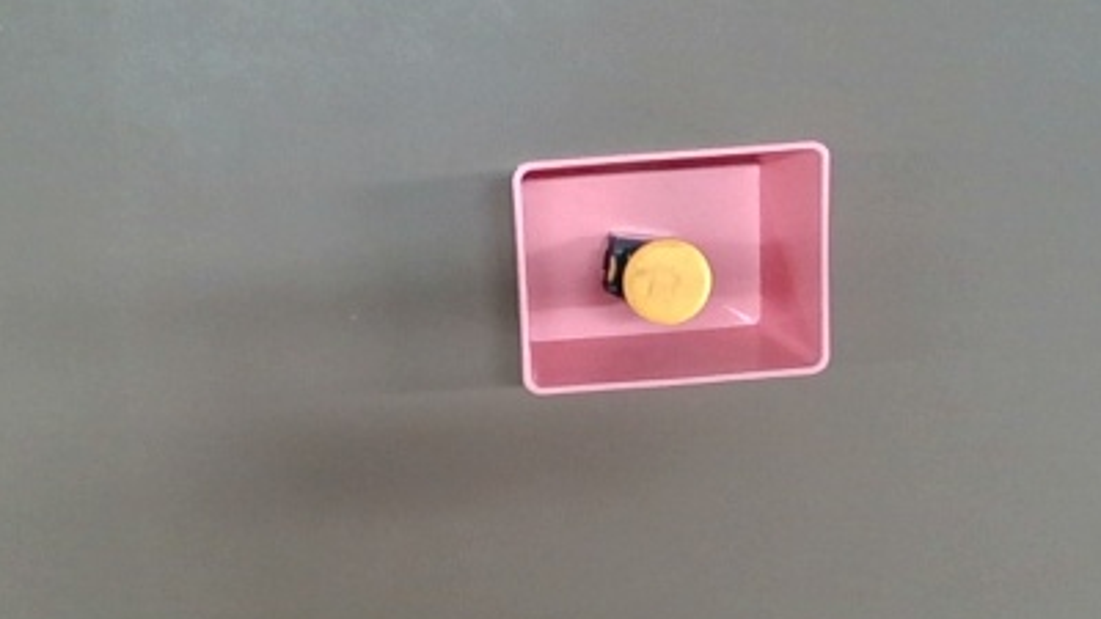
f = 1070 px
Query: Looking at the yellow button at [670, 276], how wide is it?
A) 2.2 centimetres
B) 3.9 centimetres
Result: B
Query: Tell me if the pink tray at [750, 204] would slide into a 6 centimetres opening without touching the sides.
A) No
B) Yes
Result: A
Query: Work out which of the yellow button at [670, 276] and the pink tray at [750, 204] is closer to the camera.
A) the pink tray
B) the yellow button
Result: B
